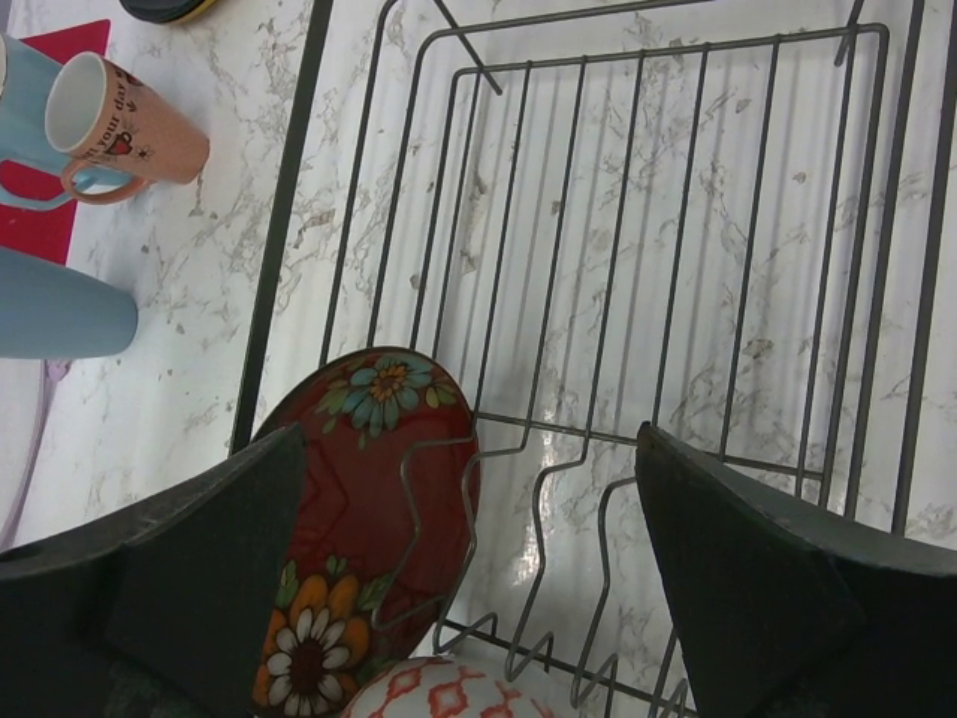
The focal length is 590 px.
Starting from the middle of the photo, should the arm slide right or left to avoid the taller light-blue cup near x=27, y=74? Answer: right
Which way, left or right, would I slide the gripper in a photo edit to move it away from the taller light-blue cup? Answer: right
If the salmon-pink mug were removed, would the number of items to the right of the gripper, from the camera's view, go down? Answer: no
